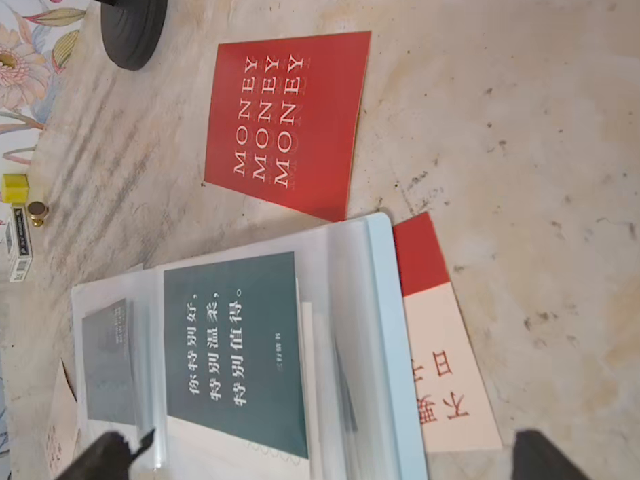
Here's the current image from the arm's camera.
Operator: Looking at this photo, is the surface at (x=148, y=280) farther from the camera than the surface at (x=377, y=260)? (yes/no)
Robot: Yes.
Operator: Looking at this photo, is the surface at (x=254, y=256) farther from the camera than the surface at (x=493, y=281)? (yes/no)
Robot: Yes.
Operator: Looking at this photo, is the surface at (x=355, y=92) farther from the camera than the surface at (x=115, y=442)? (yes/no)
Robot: Yes.
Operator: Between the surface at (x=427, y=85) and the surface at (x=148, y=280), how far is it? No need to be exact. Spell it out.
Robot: Two hundred sixty-three millimetres.
